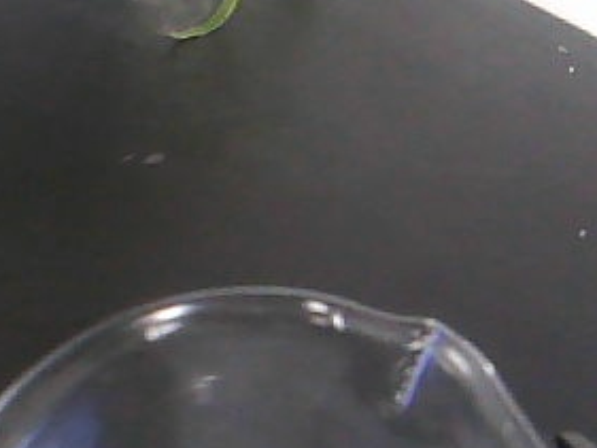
lens-to-point at [411, 124] distance	765 mm
the point at [487, 334] to the point at [587, 209] straight line	177 mm
the point at [587, 209] camera distance	710 mm
the point at [487, 334] depth from viewpoint	574 mm
